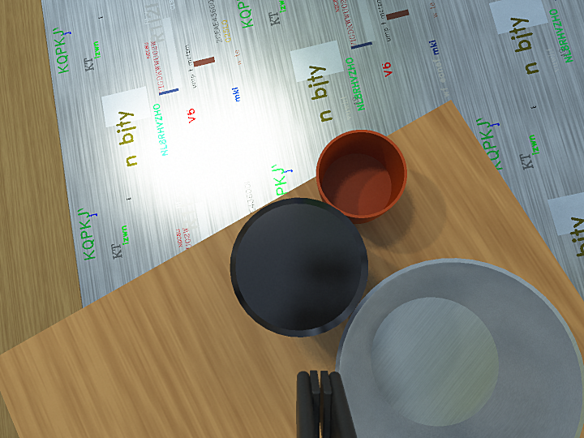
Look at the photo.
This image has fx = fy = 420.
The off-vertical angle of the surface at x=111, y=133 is 90°.
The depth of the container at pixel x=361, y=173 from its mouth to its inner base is 4.7 cm.
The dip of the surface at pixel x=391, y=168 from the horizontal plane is 87°.
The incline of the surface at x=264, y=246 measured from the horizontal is 0°.
